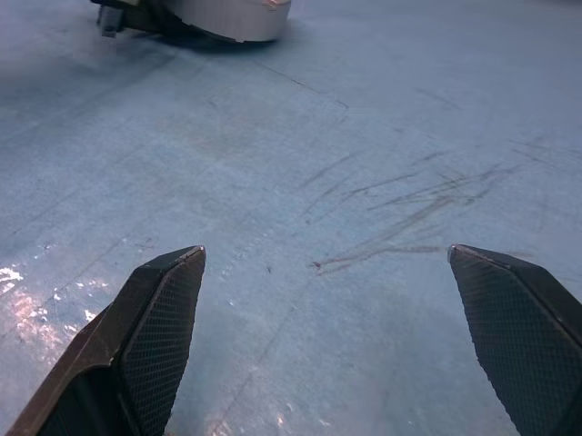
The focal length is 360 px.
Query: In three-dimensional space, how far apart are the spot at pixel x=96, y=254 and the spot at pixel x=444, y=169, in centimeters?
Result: around 16.4 centimeters
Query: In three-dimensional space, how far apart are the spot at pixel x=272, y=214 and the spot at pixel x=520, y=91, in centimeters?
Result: around 20.9 centimeters
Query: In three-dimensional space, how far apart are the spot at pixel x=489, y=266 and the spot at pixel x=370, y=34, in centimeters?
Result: around 27.2 centimeters
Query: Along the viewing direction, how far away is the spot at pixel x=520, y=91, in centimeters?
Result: around 24.5 centimeters
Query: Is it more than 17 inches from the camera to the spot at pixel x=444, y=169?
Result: no
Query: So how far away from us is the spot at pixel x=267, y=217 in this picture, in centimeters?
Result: around 15.4 centimeters
